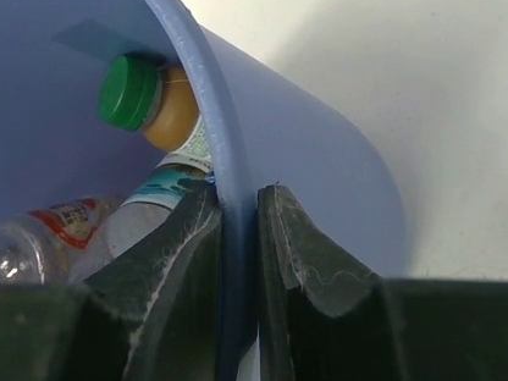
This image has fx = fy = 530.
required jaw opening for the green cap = 3.1cm
